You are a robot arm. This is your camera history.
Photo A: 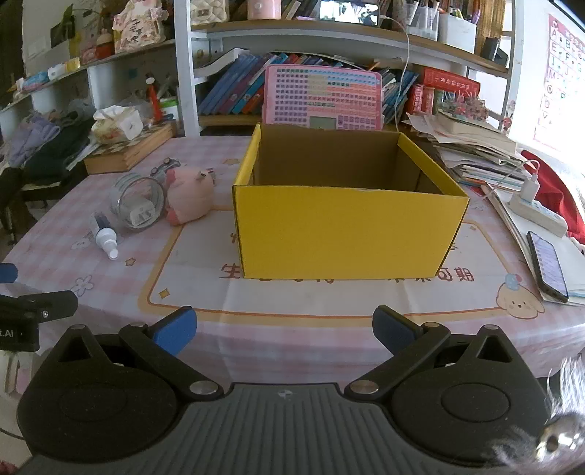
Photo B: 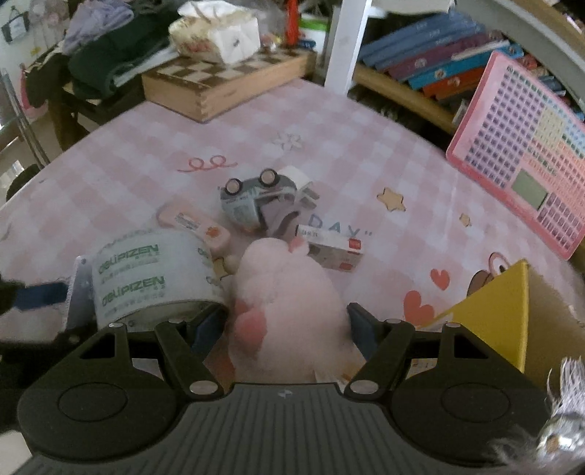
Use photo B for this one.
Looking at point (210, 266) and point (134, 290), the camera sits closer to point (134, 290).
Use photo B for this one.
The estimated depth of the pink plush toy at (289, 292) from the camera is 11.7 centimeters.
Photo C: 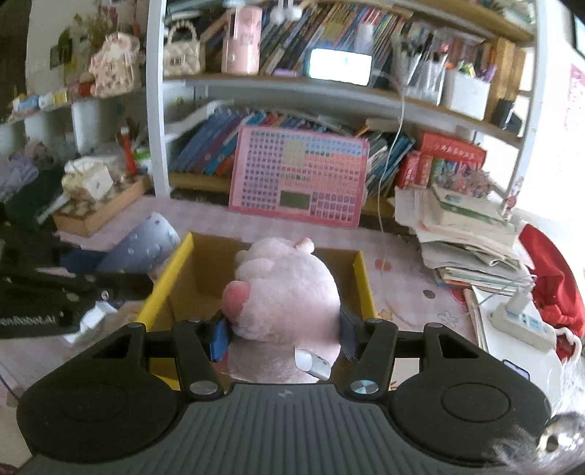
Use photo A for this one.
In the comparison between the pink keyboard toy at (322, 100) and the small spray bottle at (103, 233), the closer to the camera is the small spray bottle.
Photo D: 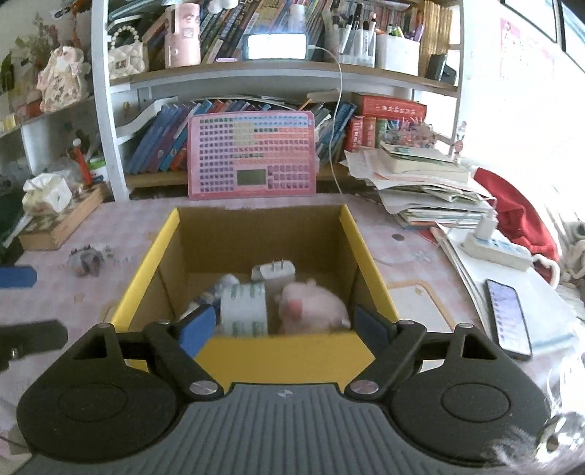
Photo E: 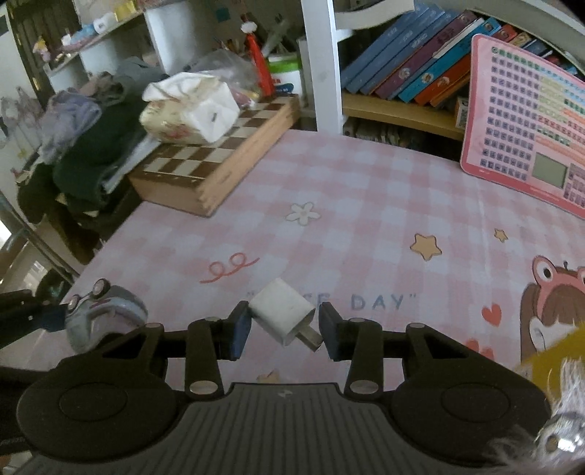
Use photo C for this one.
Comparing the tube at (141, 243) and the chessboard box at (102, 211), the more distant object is the chessboard box.
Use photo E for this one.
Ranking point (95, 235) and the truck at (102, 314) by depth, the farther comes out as point (95, 235).
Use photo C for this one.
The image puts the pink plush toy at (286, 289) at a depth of 11.2 centimeters.
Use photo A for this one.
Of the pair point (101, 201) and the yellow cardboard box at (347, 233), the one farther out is point (101, 201).
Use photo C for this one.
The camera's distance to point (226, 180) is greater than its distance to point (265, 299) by 60.7 centimeters.
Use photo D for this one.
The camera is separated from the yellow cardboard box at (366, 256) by 27.0 centimeters.
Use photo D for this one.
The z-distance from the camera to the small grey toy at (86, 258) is 38.5 centimeters.
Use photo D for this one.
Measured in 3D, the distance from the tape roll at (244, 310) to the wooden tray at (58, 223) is 52.8 centimeters.
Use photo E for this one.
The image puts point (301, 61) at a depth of 41.7 centimeters.
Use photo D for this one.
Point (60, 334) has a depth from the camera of 27.4 centimeters.
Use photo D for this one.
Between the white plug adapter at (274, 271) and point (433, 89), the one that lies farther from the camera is point (433, 89).
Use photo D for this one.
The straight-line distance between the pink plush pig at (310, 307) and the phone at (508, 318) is 32.0 centimeters.
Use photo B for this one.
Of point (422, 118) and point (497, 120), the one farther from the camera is point (422, 118).
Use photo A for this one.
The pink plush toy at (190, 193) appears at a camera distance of 35.8 centimeters.
